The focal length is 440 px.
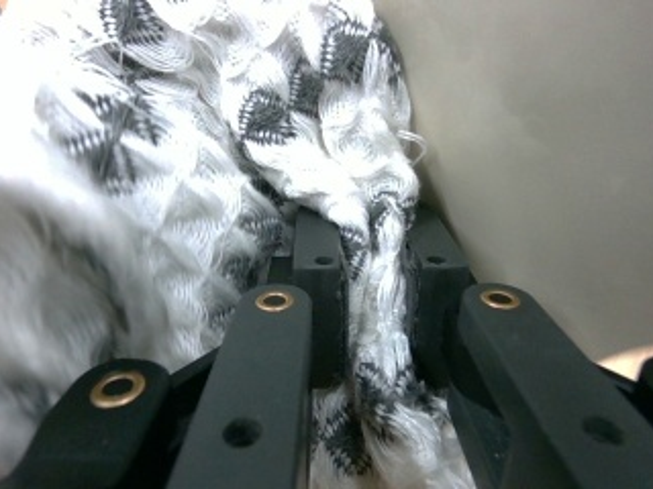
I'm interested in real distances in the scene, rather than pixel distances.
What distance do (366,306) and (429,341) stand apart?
0.56 inches

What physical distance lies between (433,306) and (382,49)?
57 millimetres

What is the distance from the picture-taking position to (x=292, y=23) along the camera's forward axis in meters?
0.10

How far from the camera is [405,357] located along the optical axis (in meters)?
0.09

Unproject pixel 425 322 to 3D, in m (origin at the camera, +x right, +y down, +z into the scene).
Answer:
(0.019, 0.015, 0.086)

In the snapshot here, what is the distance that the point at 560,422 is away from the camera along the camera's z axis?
0.05 m

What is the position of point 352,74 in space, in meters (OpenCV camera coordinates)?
(0.006, -0.038, 0.097)

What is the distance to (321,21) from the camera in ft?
0.32

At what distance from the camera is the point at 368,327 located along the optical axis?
89 millimetres

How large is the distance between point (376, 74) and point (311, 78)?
0.01m

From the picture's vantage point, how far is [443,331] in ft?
0.28

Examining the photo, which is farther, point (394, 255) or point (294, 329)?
point (394, 255)

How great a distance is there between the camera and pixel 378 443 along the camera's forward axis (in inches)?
3.29

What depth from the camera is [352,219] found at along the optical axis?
0.09 meters

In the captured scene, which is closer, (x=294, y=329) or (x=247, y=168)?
(x=294, y=329)

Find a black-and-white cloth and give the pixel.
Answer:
[205,153]

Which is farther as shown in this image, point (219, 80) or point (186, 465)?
point (219, 80)

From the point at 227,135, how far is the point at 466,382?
68 mm
